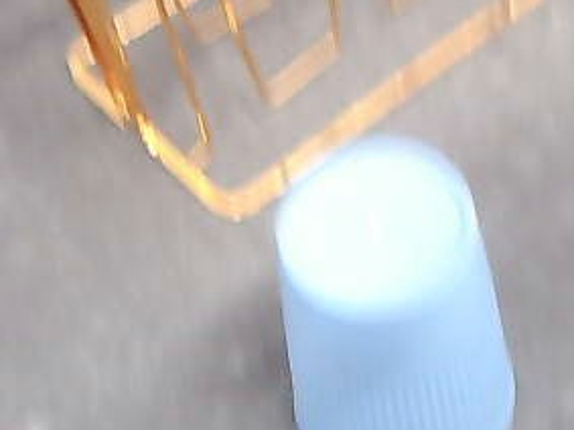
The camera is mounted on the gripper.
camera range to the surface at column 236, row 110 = 44.7 cm.
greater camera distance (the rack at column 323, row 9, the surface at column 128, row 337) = The rack at column 323, row 9.
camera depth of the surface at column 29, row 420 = 37.0 cm.
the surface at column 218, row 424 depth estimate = 35.5 cm.
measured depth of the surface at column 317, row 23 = 47.2 cm.
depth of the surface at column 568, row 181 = 39.3 cm.
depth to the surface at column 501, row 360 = 31.4 cm.
